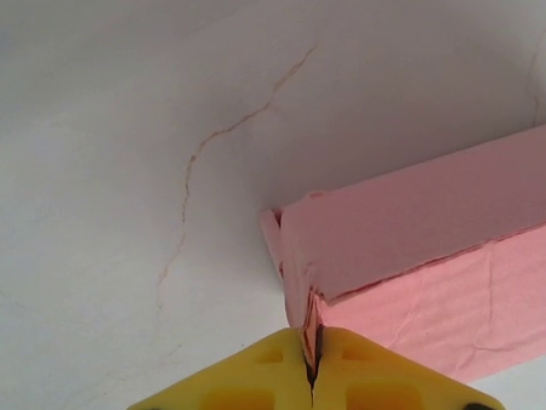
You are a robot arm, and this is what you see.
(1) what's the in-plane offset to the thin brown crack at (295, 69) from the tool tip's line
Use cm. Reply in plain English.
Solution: To center the thin brown crack at (295, 69) on the tool axis, the gripper moves 1 cm to the left and 3 cm up.
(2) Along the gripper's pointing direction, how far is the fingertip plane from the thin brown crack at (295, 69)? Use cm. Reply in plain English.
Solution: Counting only the direction the gripper points, the thin brown crack at (295, 69) is ahead of the jaw tips by 13 cm.
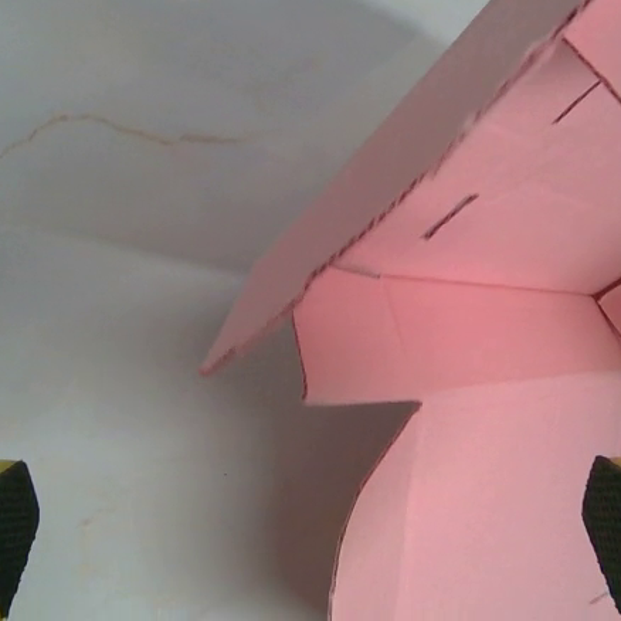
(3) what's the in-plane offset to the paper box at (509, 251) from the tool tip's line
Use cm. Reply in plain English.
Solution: To center the paper box at (509, 251) on the tool axis, the gripper moves 7 cm to the right and 0 cm up.
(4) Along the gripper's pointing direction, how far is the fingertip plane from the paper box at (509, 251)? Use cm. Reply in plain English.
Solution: Counting only the direction the gripper points, the paper box at (509, 251) is ahead of the jaw tips by 10 cm.
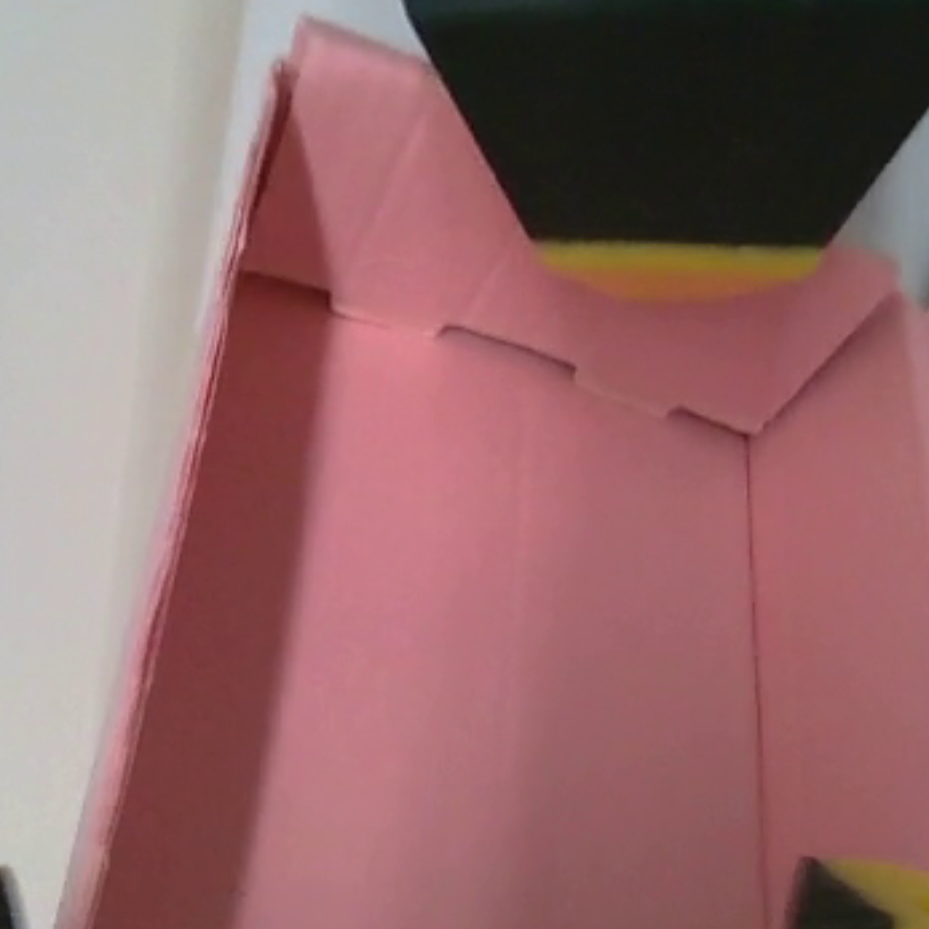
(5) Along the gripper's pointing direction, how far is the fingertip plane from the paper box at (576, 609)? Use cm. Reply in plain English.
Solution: Counting only the direction the gripper points, the paper box at (576, 609) is ahead of the jaw tips by 7 cm.
